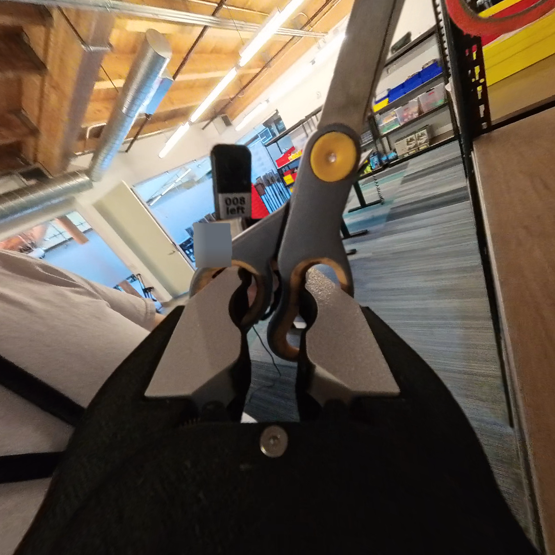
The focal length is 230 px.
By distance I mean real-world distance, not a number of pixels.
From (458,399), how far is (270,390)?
3.800 feet

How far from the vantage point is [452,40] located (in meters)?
0.38

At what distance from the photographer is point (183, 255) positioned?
488.5 cm

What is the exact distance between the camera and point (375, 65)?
0.262 ft

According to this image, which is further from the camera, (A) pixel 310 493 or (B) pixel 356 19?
(B) pixel 356 19

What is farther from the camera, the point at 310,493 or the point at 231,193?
the point at 231,193

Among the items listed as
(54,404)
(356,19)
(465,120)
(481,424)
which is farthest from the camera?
(481,424)

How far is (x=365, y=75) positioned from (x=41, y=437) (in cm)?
31.9

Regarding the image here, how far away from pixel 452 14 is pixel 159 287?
5.41 meters

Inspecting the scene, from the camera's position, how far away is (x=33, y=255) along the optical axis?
4.23 meters

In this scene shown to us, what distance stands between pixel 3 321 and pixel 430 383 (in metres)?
0.34

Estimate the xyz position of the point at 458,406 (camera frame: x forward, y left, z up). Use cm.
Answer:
(6.0, -4.6, -3.3)

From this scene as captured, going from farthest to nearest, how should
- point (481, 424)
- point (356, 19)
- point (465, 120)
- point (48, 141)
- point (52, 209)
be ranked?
point (52, 209) → point (48, 141) → point (481, 424) → point (465, 120) → point (356, 19)

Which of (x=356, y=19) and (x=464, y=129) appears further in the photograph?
(x=464, y=129)

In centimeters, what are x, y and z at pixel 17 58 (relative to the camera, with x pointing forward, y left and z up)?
(225.4, 249.4, 209.4)

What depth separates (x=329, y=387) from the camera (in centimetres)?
6.7

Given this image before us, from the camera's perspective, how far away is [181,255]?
187.65 inches

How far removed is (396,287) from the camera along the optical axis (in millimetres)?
1997

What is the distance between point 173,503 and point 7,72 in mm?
3833

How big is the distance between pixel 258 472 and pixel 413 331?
5.914 ft

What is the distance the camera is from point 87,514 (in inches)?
1.60

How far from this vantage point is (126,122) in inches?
125.69

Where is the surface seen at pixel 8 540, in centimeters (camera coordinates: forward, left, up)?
(15.1, 17.5, -17.1)
